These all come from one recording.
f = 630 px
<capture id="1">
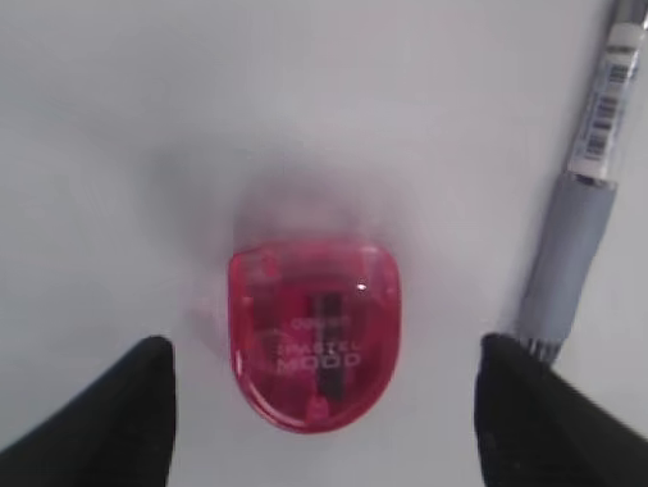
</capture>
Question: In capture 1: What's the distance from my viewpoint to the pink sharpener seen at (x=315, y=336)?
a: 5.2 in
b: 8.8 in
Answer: a

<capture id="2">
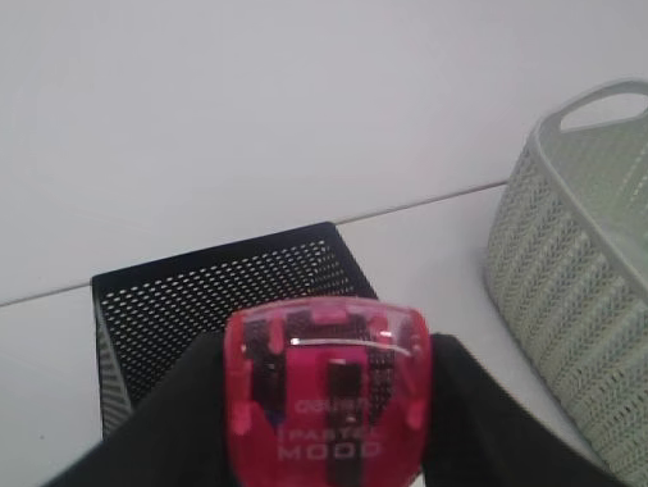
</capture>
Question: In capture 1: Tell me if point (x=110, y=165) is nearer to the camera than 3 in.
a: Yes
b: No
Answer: b

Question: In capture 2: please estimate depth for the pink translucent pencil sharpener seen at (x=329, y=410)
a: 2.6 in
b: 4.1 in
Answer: b

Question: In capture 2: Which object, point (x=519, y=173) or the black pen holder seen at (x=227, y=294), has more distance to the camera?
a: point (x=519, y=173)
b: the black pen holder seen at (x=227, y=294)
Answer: a

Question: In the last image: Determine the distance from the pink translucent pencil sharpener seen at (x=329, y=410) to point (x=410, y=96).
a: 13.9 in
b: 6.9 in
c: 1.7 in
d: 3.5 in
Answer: a

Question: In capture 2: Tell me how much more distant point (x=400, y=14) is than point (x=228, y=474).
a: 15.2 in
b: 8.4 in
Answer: a

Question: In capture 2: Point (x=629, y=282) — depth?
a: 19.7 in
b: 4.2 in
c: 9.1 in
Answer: c

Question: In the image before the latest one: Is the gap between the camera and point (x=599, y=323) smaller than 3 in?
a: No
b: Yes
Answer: a

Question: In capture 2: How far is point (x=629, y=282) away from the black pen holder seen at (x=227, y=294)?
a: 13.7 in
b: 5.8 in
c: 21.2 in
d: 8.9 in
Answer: b

